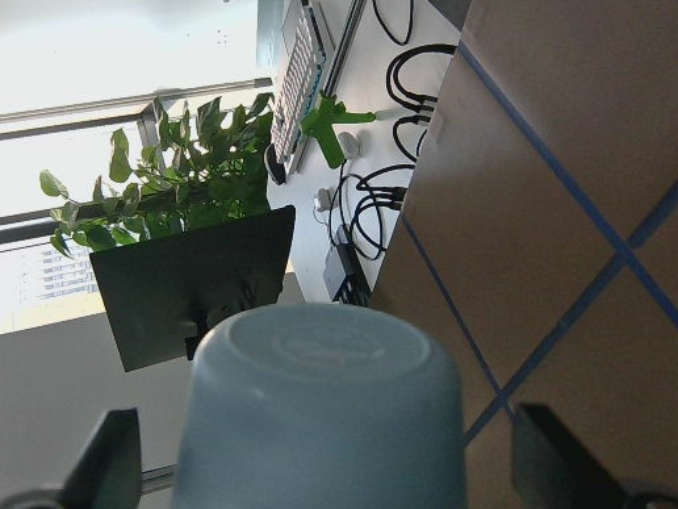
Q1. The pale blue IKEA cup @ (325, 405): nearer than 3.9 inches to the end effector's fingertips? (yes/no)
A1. Yes.

